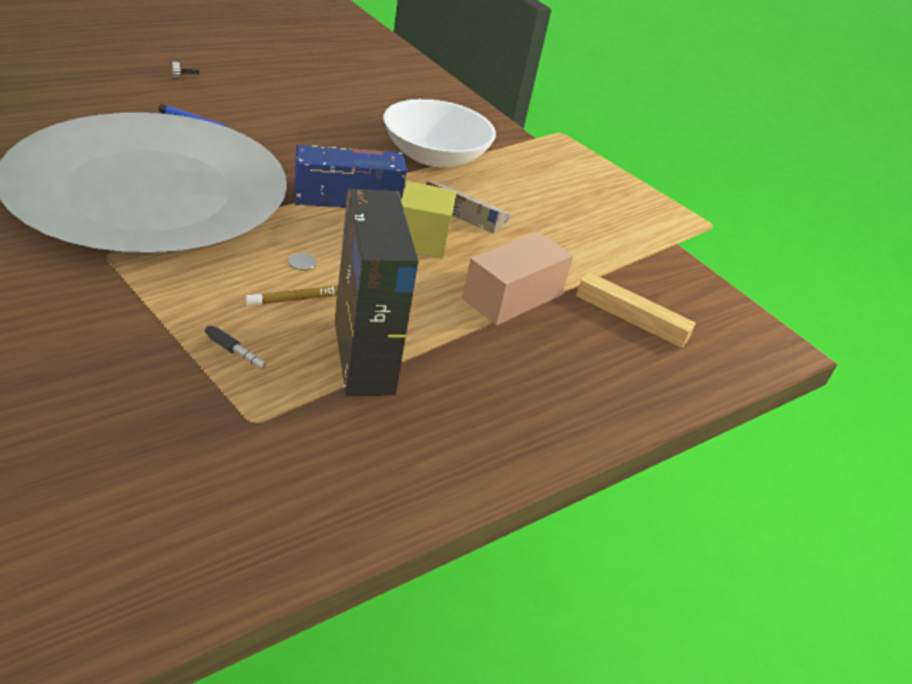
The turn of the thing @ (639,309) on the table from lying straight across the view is 33 deg.
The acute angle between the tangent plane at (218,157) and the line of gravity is 73 deg.
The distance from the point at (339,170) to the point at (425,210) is 10 centimetres.
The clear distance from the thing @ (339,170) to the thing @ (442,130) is 4 centimetres.
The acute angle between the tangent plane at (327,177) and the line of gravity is 0 deg.
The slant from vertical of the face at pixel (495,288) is 1 deg.
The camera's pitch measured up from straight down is 52 deg.
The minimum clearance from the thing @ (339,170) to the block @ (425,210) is 2 centimetres.
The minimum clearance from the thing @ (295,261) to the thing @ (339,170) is 8 centimetres.
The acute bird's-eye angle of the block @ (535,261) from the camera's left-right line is 43 deg.
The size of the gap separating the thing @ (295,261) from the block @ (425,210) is 8 centimetres.
